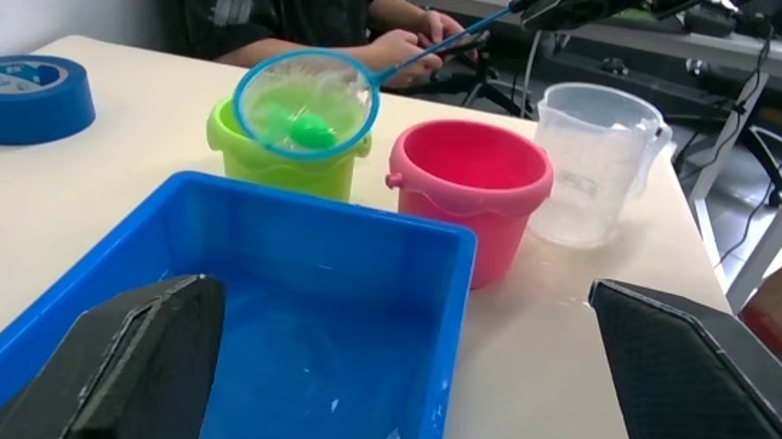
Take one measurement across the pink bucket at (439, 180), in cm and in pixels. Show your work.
True span ≈ 9.9 cm
Edge pixels: (392, 154), (525, 227)
Apparent span = √((525 − 392)² + (227 − 154)²) = 152 px
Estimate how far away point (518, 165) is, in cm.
39.9
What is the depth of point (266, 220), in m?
0.341
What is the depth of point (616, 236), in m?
0.490
